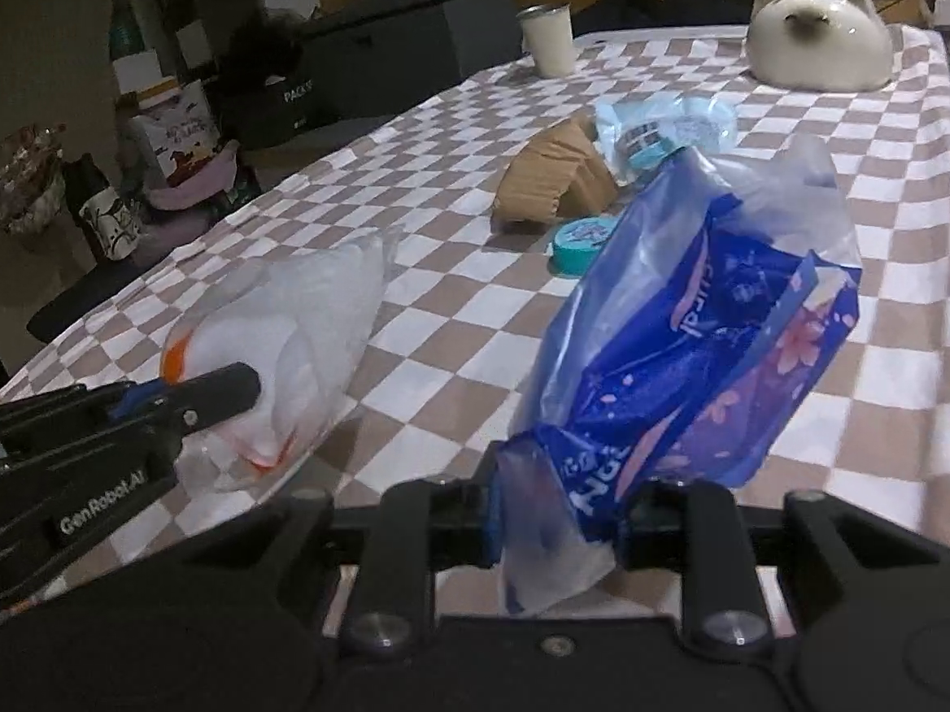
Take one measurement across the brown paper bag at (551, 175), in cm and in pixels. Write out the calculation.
Physical span ~ 8.2 cm
Opposite edges: (495, 196), (602, 157)
Span in pixels = sqrt((602 - 495)**2 + (196 - 157)**2) = 114 px
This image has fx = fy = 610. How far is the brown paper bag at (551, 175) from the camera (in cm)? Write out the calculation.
Distance from the camera = focal length * physical span / span in pixels = 610 * 8.2 / 114 = 43.9 cm
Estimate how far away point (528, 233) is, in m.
0.44
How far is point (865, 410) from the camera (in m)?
0.23
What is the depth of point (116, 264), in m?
1.69
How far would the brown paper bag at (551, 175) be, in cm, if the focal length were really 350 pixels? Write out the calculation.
Distance from the camera = focal length * physical span / span in pixels = 350 * 8.2 / 114 = 25.2 cm
